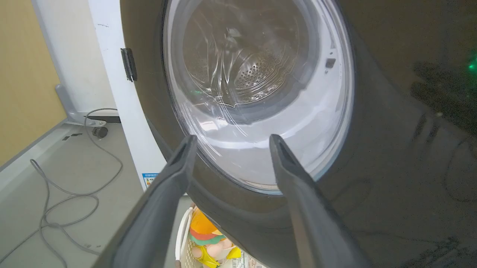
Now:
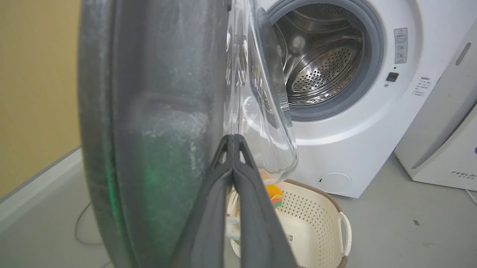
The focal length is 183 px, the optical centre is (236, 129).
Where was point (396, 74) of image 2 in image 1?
[333, 60]
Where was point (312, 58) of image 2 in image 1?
[249, 53]
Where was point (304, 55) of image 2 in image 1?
[240, 50]
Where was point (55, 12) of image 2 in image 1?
out of view
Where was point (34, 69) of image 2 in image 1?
out of view
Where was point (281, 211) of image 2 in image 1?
hidden
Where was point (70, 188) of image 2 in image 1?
out of view
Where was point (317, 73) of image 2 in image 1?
[256, 67]
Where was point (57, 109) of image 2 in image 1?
out of view
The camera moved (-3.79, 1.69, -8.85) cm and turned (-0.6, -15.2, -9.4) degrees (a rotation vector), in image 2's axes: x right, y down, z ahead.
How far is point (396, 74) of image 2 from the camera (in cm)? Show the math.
Same point in image 1: (333, 60)
Lens distortion: too large to triangulate
Estimated depth ≈ 43.3 cm
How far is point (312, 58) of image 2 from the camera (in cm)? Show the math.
Same point in image 1: (249, 53)
Lens distortion: small
With the camera's turn undone = (249, 53) rotated by (0.6, 15.2, 9.4) degrees = (314, 53)
Parallax in y = 53 - 58 = -5 px, too small to triangulate
Estimated depth ≈ 78.7 cm
